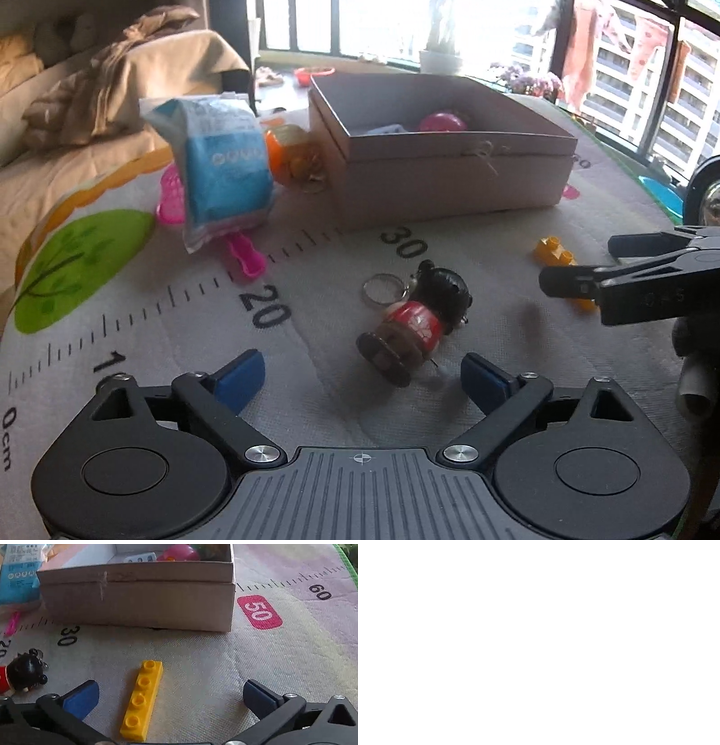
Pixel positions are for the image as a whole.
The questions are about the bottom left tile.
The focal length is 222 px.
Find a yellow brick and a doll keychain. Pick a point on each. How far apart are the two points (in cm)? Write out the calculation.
Yellow brick: at (142, 700), depth: about 14.3 cm
Doll keychain: at (17, 675), depth: about 14.9 cm
Difference across the image: about 10.7 cm
Depth difference = 14.9 - 14.3 = 0.6 cm
Total distance = sqrt(difference across the image^2 + depth difference^2) = sqrt(10.7^2 + 0.6^2) = 10.7 cm
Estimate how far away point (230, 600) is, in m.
0.173
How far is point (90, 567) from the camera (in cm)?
17.7
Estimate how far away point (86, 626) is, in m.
0.224
